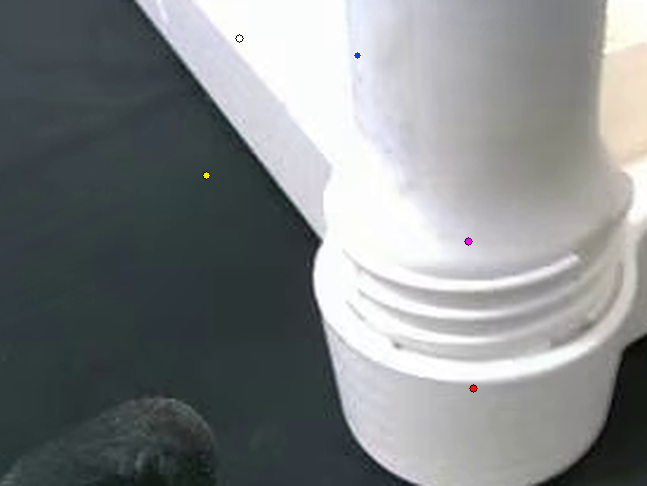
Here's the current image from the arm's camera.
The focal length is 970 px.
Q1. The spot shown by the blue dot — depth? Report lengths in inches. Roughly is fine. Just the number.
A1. 5

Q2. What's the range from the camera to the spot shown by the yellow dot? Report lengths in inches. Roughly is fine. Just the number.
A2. 10

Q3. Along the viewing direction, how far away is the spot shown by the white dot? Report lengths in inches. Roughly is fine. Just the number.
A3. 9

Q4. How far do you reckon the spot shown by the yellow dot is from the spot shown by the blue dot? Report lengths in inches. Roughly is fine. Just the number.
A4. 5

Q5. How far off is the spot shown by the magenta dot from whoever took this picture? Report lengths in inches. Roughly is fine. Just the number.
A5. 5

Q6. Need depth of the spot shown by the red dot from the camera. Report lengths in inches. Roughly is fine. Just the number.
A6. 6

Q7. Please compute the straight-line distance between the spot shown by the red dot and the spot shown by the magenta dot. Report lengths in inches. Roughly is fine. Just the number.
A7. 1

